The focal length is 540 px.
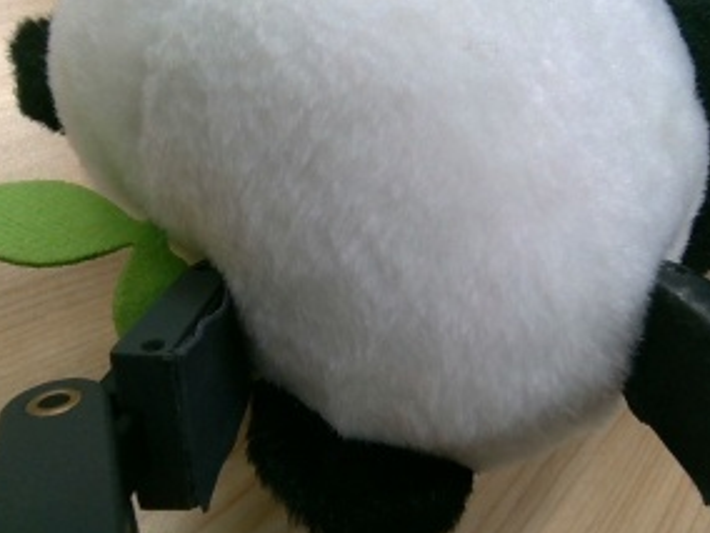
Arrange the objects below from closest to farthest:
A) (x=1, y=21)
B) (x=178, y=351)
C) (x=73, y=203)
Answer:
(x=178, y=351) < (x=73, y=203) < (x=1, y=21)

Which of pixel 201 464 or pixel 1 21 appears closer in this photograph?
pixel 201 464

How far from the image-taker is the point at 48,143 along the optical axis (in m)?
0.178

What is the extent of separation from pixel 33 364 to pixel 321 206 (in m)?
0.101

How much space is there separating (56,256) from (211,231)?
85 millimetres

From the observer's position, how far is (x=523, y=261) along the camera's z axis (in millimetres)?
72

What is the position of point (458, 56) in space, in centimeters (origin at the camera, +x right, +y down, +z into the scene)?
(1.4, -2.8, 7.2)

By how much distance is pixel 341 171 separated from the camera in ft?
0.236

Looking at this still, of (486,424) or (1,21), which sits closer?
(486,424)

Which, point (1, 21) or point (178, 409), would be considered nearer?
point (178, 409)

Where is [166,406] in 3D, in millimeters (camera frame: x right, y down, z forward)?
(-23, 17, 68)

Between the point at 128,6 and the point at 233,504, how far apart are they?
0.342 feet

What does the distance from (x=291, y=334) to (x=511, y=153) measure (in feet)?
0.131

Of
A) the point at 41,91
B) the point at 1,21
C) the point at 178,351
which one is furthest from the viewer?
the point at 1,21

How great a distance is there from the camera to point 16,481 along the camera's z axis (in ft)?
0.177

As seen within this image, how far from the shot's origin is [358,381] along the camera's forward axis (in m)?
0.078

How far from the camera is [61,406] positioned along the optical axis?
6.7cm

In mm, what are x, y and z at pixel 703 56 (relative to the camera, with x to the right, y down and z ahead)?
(68, -41, 103)

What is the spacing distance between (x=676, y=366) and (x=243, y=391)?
65 mm

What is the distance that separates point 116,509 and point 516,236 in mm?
55

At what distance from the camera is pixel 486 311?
7.2 cm

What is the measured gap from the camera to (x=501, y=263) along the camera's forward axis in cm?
7.1

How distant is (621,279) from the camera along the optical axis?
76 millimetres
